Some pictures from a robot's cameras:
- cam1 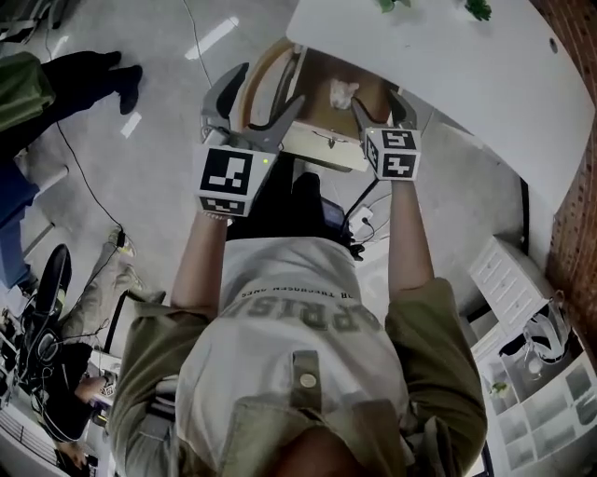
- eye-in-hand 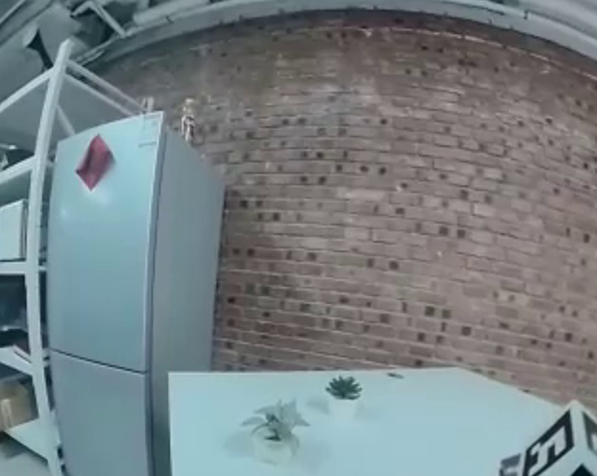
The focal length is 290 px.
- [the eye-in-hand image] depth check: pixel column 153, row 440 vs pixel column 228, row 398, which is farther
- pixel column 153, row 440
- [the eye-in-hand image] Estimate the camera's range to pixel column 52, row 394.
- 0.81 m
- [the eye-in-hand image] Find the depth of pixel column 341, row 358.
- 1.22 m
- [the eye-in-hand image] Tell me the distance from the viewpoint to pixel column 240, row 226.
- 1.40 m
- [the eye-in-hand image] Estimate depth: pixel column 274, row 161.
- 1.42 m
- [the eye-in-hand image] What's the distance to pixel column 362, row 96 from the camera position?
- 1.40 m
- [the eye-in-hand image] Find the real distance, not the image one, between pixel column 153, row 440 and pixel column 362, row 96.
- 1.70 m
